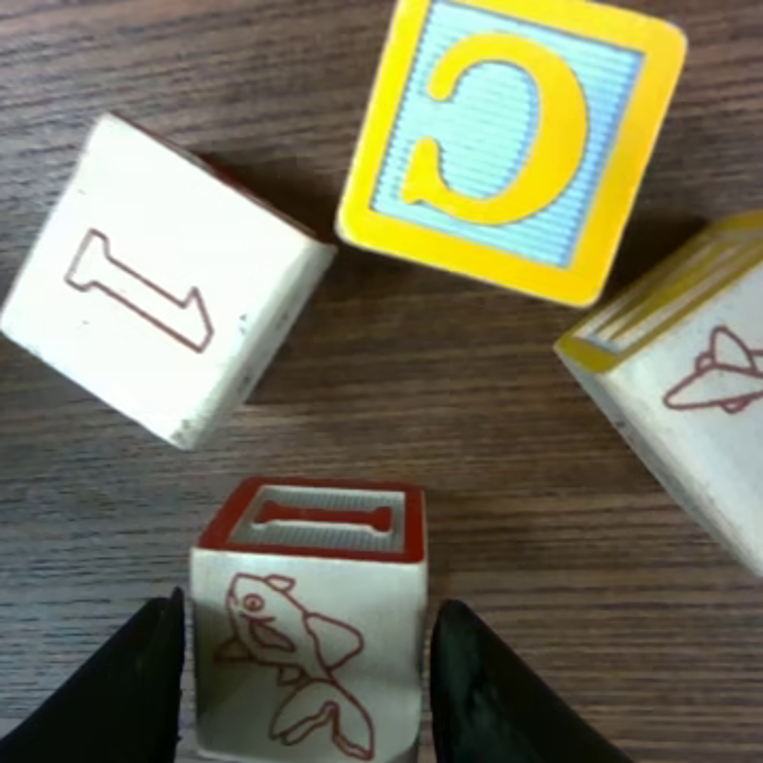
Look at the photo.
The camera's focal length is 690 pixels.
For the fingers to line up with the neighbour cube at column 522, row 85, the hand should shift 2 centimetres to the right.
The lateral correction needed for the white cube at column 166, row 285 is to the left.
